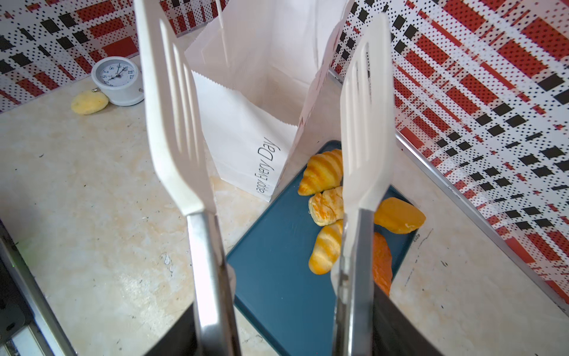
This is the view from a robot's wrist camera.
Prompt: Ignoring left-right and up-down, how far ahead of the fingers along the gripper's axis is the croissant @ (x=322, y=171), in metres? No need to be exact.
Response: 0.30 m

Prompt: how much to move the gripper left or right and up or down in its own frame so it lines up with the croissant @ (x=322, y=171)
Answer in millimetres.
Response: 73 mm to the right, 90 mm down

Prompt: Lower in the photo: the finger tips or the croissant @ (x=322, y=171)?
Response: the finger tips

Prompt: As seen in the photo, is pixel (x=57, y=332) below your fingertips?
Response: yes

